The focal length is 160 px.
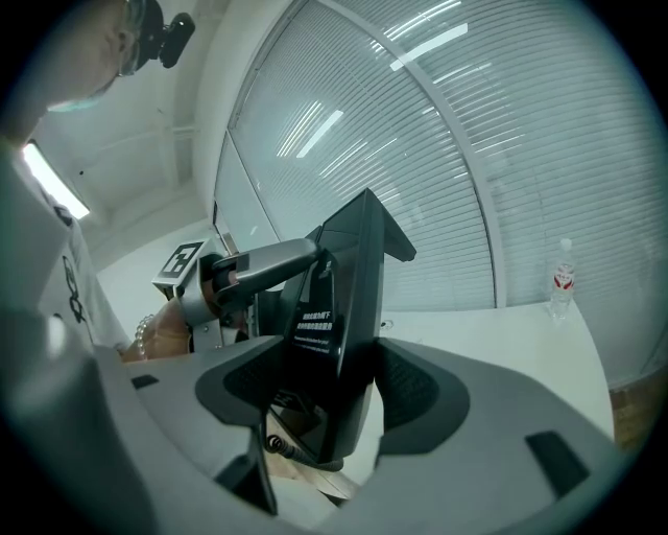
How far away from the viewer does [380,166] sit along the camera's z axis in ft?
1.646

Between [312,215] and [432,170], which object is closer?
[432,170]

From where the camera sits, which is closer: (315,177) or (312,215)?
(315,177)

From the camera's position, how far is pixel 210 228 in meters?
2.422

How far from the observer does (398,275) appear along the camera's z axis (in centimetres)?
65.9

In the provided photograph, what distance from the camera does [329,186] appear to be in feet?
2.201

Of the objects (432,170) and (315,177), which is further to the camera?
(315,177)

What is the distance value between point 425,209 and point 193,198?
3777mm

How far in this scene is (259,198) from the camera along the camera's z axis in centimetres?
103.5

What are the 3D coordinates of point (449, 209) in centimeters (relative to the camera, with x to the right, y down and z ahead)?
(37.1, -17.7, 43.0)

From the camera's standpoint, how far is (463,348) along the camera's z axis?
36.6cm

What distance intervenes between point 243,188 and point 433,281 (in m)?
1.454

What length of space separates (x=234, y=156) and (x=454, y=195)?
1504mm

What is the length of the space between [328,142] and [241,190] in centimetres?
98.9

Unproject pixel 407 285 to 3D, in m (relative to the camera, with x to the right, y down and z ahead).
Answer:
(0.320, 0.095, 0.652)

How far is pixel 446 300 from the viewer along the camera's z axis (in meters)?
0.560

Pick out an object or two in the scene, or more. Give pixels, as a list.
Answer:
- coiled cord [284,446]
- telephone [350,299]

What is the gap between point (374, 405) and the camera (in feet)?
1.149
